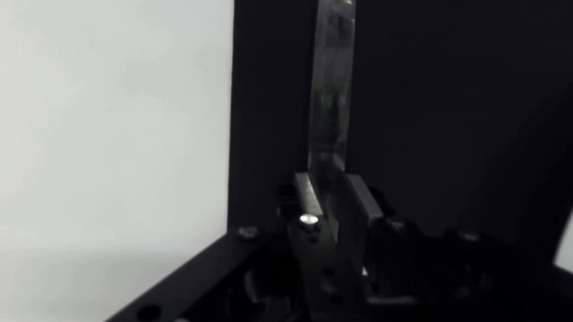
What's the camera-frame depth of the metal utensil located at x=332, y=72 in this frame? The depth is 160 mm.
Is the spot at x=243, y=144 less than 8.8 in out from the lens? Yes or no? Yes.
